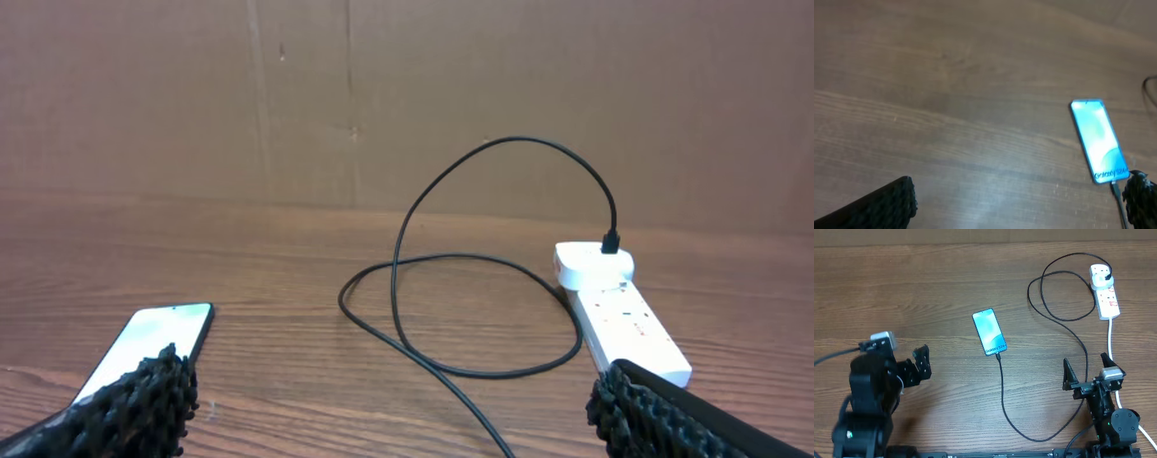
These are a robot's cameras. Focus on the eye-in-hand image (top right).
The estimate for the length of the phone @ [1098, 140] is 159 mm.
